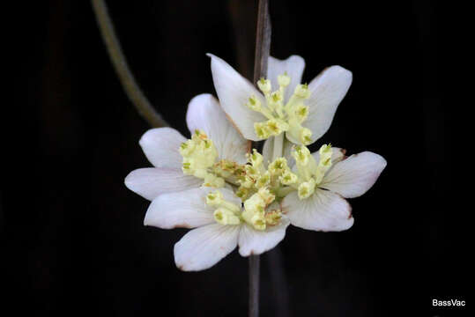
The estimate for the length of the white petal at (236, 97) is 0.015 m.
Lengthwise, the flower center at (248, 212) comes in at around 0.011 m.
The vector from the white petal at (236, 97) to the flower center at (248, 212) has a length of 0.020 m.
